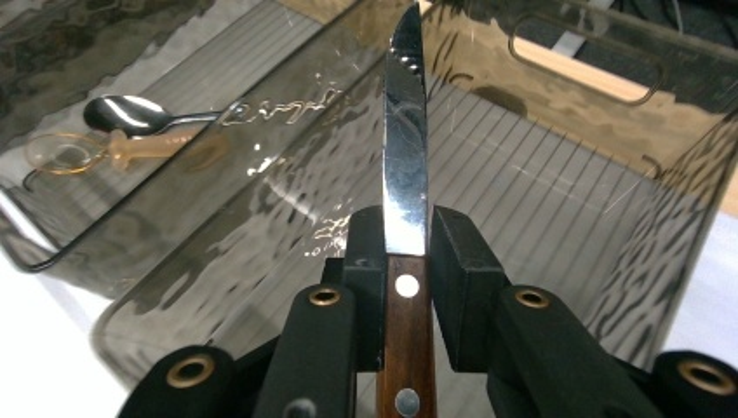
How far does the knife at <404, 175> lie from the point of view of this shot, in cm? 9.9 cm
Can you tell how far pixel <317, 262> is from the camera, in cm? 21.9 cm
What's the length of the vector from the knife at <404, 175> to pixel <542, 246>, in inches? 5.8 in
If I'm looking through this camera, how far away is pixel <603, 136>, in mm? 238 mm
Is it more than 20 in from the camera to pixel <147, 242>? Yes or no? no
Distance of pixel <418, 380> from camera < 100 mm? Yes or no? yes
